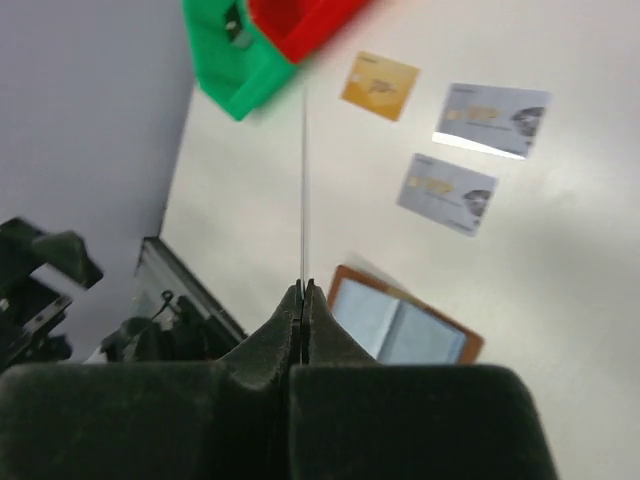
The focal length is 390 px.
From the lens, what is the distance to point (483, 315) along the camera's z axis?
33.1 cm

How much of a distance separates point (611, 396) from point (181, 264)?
0.626 m

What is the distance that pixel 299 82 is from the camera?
19.14 inches

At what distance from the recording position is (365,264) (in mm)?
417

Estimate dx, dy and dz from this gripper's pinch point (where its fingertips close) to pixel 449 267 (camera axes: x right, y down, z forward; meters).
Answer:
(0.120, 0.003, 0.204)

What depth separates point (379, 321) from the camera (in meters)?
0.386

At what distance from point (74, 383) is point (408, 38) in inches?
16.54

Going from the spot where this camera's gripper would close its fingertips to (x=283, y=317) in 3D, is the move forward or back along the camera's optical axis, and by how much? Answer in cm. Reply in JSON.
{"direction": "back", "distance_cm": 4.1}

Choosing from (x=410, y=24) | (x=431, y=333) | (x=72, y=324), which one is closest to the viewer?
(x=431, y=333)

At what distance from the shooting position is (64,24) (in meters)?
0.570

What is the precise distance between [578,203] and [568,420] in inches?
6.33

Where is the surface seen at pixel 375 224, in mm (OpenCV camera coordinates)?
(55, -18, 408)

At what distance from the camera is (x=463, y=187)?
343 mm

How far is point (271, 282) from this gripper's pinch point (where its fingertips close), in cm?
38.1

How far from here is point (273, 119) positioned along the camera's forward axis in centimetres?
52.2

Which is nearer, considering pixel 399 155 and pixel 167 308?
pixel 399 155

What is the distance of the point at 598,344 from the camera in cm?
27.5

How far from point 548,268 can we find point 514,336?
6.1cm

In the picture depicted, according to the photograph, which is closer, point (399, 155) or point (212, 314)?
point (399, 155)

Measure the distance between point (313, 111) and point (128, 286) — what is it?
2.005 ft

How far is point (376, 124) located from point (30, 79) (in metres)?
0.530

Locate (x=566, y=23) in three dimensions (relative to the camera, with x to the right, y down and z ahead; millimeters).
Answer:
(182, -163, 289)

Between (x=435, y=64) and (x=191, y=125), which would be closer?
(x=435, y=64)

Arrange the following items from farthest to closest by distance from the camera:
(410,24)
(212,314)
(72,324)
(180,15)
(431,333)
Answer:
(72,324) → (180,15) → (212,314) → (410,24) → (431,333)

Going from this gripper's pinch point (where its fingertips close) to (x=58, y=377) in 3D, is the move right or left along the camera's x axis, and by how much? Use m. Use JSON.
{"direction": "left", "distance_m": 0.017}

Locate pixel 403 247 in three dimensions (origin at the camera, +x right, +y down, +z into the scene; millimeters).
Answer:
(79, 5, 385)

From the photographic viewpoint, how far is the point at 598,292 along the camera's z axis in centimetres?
27.5
